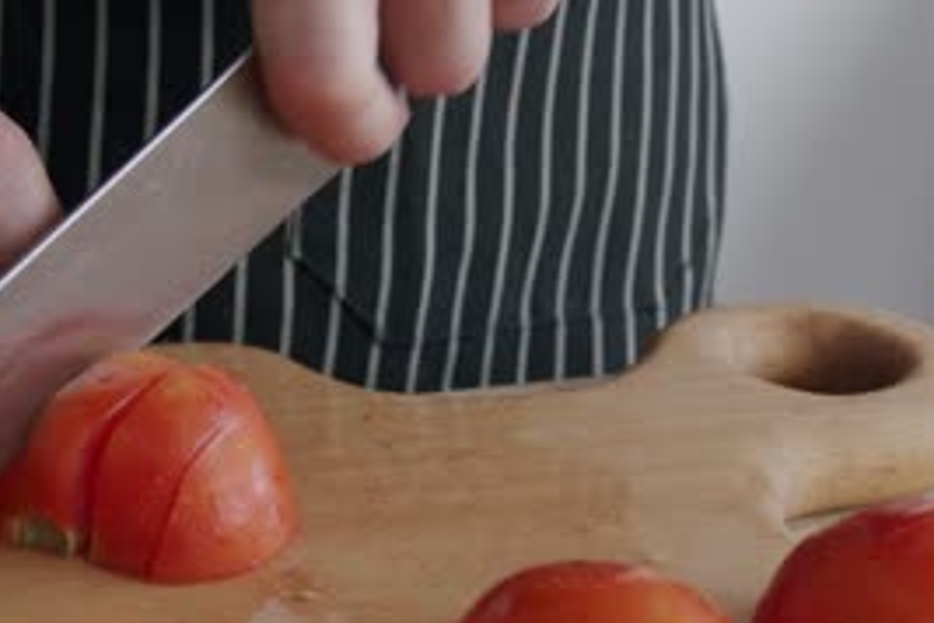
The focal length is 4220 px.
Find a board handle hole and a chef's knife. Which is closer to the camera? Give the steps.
Board handle hole: pixel (830, 355), depth ≈ 104.3 cm
Chef's knife: pixel (19, 362), depth ≈ 89.9 cm
Depths: 89.9 < 104.3
Answer: chef's knife
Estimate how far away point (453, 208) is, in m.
1.089
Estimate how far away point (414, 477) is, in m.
0.970
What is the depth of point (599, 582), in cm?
86.0
